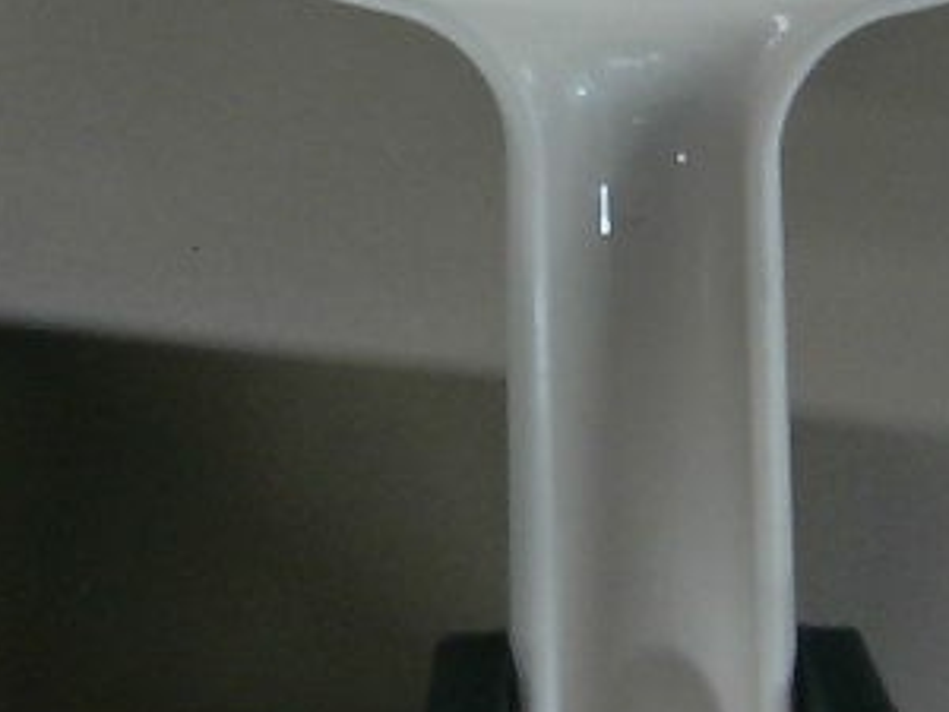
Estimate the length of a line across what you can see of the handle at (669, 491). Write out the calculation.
Physical size: about 2.9 cm
Edge pixels: (514, 494), (790, 490)
Apparent size = sqrt((790 - 514)^2 + (494 - 490)^2) = 276 px
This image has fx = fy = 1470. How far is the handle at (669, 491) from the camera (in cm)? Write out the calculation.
Distance from the camera = focal length * physical size / apparent size = 1470 * 2.9 / 276 = 15.4 cm
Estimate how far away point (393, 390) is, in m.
0.251
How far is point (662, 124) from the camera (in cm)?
16.5
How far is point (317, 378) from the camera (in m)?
0.250
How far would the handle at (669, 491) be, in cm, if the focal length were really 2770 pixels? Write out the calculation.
Distance from the camera = focal length * physical size / apparent size = 2770 * 2.9 / 276 = 29.1 cm
